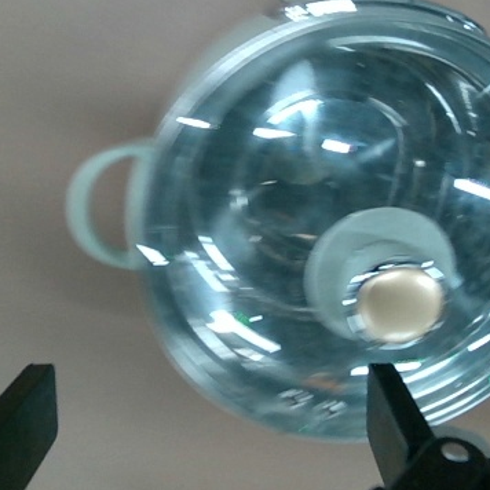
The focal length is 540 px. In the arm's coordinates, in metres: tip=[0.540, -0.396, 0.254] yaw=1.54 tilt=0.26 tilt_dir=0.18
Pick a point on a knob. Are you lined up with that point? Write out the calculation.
Knob: pixel (401, 303)
Spot straight below the gripper: (213, 146)
Offset right in the image ≈ 0.080 m
Offset up in the image ≈ -0.017 m
Image right, in the arm's axes = (cos(yaw), sin(yaw)) = (cos(1.54), sin(1.54)) = (0.031, 1.000)
Image up, in the arm's axes = (-sin(yaw), cos(yaw)) = (-1.000, 0.031)
Move = offset right · image right + offset up · image up = 0.080 · (0.031, 1.000) + (-0.017) · (-1.000, 0.031) = (0.019, 0.079) m
Goal = tip + move = (0.540, -0.396) + (0.019, 0.079) = (0.559, -0.317) m
Distance to move = √(0.019² + 0.079²) = 0.081 m
Lined up (within 0.02 m)? 0.081 ≥ 0.02, so no
